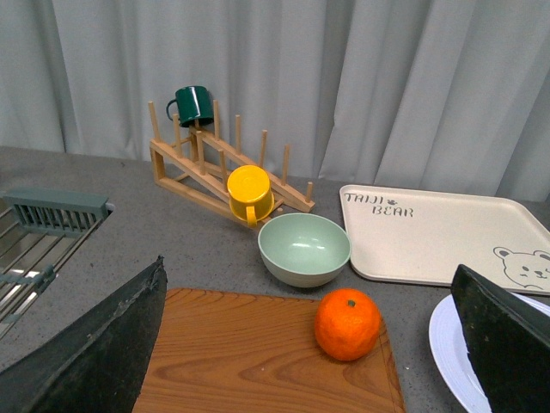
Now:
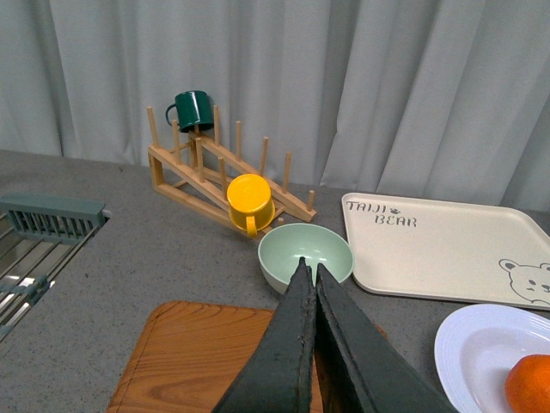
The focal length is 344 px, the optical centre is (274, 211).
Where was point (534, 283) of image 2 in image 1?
[527, 269]
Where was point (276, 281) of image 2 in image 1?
[276, 269]
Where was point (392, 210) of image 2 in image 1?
[389, 201]
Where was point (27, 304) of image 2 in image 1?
[34, 293]
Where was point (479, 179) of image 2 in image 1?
[475, 170]
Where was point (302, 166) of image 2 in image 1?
[301, 159]
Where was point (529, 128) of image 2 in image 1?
[523, 119]
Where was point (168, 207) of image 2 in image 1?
[169, 200]
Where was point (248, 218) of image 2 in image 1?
[248, 209]
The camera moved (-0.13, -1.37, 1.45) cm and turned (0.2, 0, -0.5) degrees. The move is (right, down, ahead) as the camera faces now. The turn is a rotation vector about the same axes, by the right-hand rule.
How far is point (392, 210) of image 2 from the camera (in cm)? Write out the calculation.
Match in image 1: (389, 201)
Lens distortion: small
Corrected for the turn = (389, 201) rotated by (-0.2, 0, 0.5) degrees = (389, 203)
Disparity in y = 203 − 210 = -7 px, too small to triangulate
Estimated depth ≈ 70.6 cm
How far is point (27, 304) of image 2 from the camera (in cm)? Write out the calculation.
Match in image 1: (34, 293)
Lens distortion: small
Corrected for the turn = (34, 293) rotated by (-0.2, 0, 0.5) degrees = (33, 292)
Disparity in y = 292 − 304 = -12 px
Pixels from centre = 292 − 211 = 81 px
Depth = (focal length × move down − pixels from centre × move ahead) ÷ disparity = (344 × (-1.37) − 81 × 1.45) ÷ (-12) = (-471.28 − 117.45) ÷ (-12) = -588.73 ÷ (-12) = 49.1 cm
